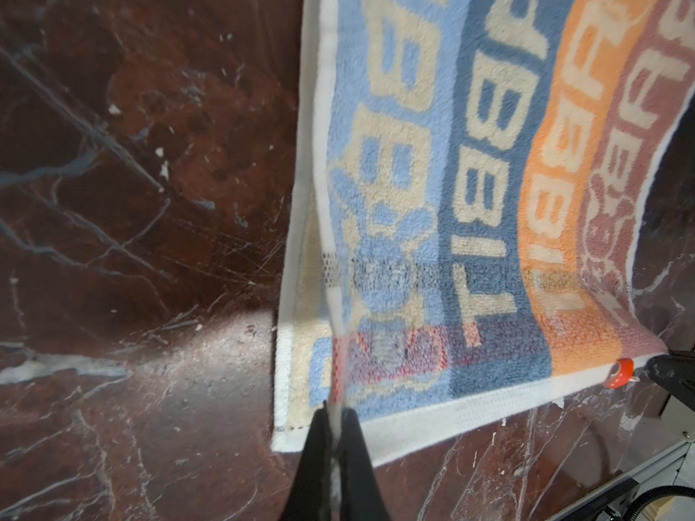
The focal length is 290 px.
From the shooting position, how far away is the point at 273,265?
123mm

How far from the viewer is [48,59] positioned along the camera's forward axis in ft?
0.26

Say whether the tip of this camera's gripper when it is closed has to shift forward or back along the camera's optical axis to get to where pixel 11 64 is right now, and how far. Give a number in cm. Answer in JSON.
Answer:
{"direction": "back", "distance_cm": 1.9}

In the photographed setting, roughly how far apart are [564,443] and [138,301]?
385mm

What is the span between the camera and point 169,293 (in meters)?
0.11

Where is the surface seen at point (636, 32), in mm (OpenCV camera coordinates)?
(156, -116, 164)

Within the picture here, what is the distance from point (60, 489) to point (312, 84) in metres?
0.17

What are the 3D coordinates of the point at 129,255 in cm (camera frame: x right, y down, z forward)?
(-7.6, -0.2, 9.8)

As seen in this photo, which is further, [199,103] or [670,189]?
[670,189]

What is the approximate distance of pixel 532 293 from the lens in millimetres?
155

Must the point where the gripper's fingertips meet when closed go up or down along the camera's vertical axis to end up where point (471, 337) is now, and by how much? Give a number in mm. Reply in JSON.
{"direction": "up", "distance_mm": 20}

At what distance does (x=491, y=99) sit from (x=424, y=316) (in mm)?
96

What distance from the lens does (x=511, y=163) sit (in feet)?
0.49

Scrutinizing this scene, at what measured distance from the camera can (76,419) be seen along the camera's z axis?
10.4 cm

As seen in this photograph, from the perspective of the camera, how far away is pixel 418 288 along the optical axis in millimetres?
123

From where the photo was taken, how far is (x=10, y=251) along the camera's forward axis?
0.09 metres

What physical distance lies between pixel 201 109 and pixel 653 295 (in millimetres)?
418

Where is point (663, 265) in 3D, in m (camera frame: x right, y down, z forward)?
(0.307, 0.004, 0.297)

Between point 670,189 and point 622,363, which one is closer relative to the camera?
point 622,363

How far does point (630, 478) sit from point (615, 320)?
0.42m

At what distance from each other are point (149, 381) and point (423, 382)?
10.6cm

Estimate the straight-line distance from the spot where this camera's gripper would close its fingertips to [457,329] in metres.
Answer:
0.06

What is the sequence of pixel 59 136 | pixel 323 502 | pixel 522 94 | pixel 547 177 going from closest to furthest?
pixel 323 502 → pixel 59 136 → pixel 522 94 → pixel 547 177

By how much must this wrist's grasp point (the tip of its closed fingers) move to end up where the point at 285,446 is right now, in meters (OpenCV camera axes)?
(-0.027, 0.037, 0.052)

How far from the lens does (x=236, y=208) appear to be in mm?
111

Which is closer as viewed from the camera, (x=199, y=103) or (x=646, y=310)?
(x=199, y=103)

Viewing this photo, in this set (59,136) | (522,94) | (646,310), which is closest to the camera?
(59,136)
